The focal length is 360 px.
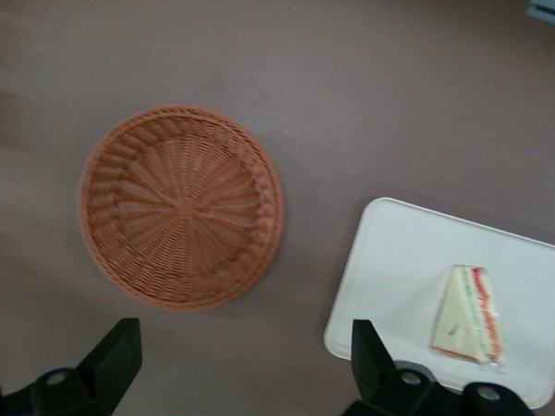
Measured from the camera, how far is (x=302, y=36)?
0.53 meters

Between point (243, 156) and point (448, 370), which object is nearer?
point (243, 156)

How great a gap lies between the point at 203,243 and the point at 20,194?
0.30 metres

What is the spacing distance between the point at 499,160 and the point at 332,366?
16.28 inches

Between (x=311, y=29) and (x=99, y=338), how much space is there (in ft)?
1.94

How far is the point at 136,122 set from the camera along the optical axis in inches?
19.32

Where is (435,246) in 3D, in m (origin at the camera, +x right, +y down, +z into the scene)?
(0.246, 0.060, 0.556)

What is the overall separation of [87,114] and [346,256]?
0.46m

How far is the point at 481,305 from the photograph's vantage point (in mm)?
533

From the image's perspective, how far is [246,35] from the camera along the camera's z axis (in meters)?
0.53

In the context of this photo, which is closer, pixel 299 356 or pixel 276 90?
pixel 276 90

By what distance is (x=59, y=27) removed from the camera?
1.755 feet

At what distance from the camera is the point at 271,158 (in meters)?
0.55

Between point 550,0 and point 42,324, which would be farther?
point 42,324

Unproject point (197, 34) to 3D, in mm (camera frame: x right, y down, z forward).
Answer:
(-120, -260, 532)

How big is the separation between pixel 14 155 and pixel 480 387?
668 millimetres

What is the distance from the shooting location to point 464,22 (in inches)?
20.65

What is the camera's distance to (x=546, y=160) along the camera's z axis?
0.54 m

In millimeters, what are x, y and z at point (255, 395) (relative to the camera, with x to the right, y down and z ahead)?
(-37, 309, 586)

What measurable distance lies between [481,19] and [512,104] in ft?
0.43

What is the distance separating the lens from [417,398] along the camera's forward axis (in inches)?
3.71
